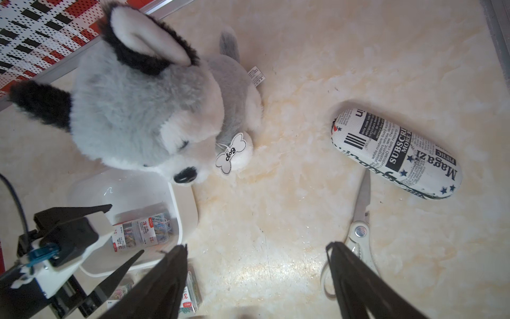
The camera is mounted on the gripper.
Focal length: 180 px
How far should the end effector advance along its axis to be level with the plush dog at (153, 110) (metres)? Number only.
0.051
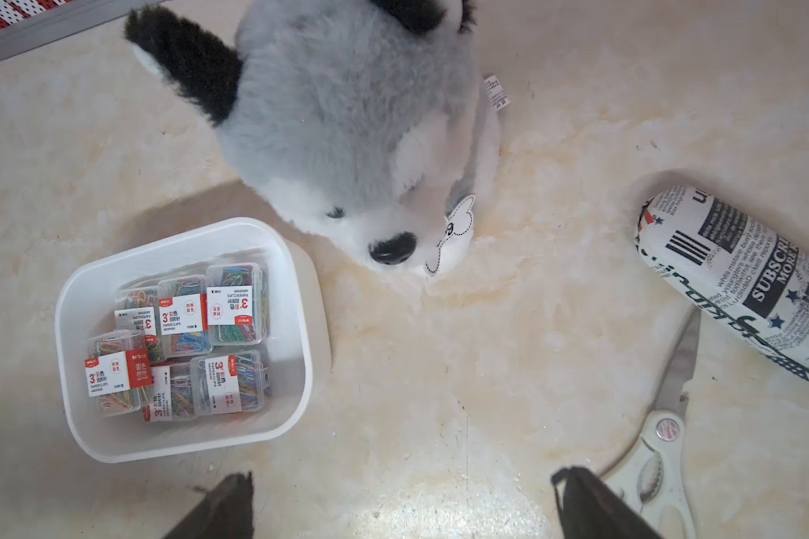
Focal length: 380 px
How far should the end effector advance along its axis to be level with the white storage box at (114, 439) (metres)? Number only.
0.188
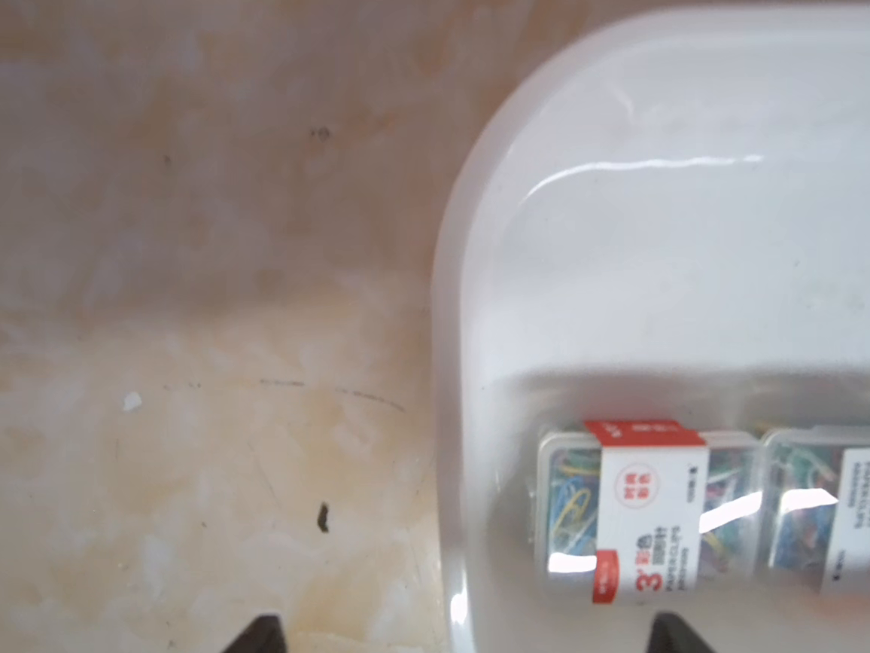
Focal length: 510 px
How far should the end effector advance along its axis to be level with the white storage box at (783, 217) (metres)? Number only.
0.099
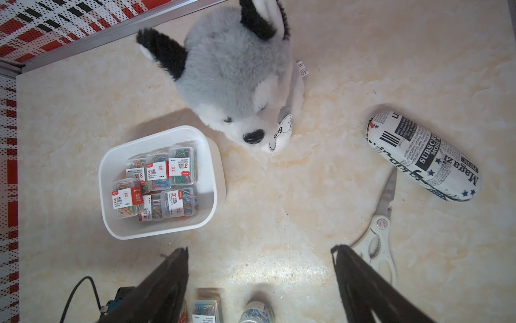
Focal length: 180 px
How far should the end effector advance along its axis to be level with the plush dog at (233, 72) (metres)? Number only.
0.087
